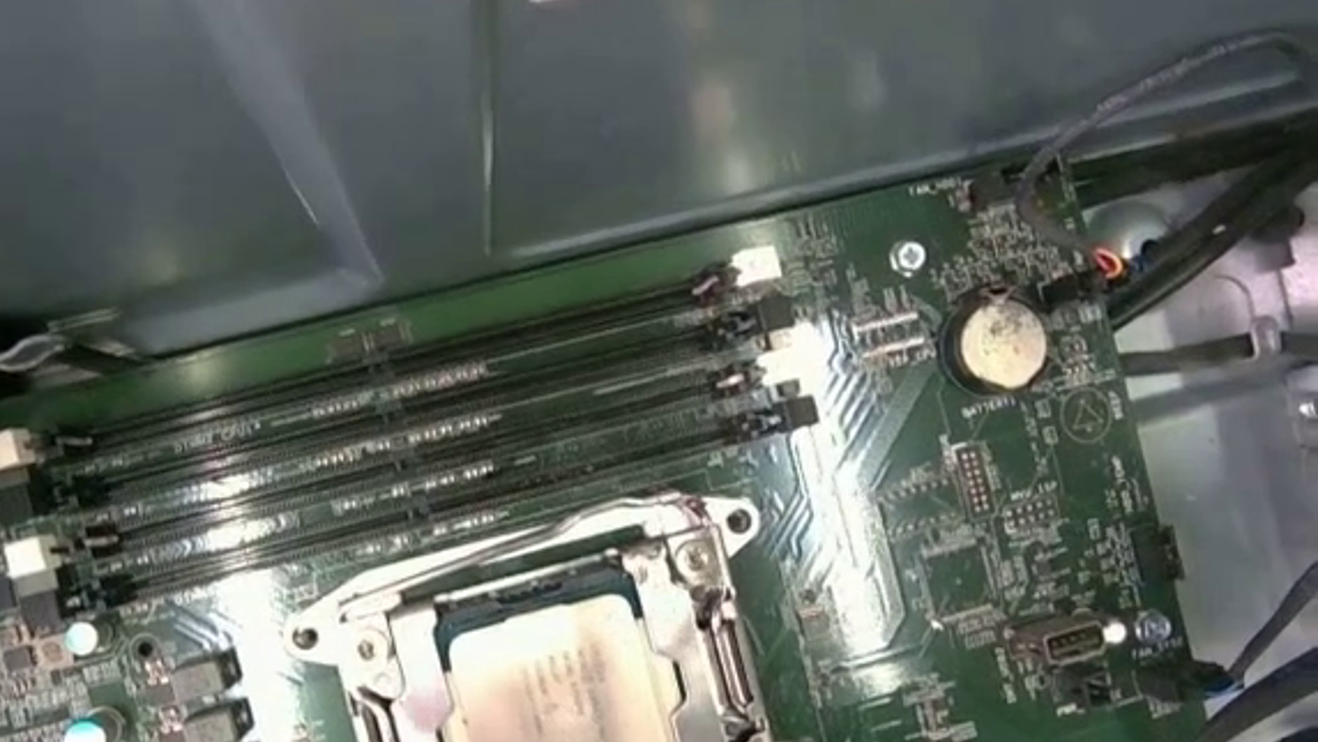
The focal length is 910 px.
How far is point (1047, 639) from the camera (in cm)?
19.6
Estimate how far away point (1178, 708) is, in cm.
21.1
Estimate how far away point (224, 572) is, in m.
0.190
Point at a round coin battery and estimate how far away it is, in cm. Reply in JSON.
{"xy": [994, 344], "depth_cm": 20.1}
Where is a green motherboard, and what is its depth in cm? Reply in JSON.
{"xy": [950, 621], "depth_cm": 20.6}
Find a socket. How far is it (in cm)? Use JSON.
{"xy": [561, 708], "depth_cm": 18.9}
